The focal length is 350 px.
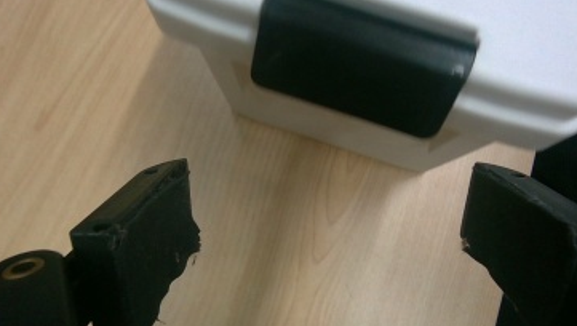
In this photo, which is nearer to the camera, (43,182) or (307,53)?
(307,53)

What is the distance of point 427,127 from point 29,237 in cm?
26.8

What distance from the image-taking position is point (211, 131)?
25.7 cm

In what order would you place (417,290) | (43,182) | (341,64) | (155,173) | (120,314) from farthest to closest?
(43,182), (417,290), (341,64), (155,173), (120,314)

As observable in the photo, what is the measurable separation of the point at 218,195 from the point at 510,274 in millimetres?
195

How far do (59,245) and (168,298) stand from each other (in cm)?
8.6

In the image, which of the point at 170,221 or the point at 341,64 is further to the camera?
the point at 341,64

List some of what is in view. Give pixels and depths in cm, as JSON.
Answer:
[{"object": "latch", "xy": [362, 63], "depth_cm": 11.0}]

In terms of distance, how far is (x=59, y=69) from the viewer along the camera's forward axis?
0.27 metres

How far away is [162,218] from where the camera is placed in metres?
0.08

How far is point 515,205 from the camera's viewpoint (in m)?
0.08

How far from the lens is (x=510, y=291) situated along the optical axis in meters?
0.08

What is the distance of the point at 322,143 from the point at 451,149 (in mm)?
94

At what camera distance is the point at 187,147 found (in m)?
0.25

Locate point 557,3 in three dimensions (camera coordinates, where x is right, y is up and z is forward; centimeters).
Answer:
(9.0, 5.3, 11.5)

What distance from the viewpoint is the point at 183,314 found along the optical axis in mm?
228

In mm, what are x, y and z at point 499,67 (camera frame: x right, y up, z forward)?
(67, 30, 109)

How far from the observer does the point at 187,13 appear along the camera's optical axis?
4.91 inches
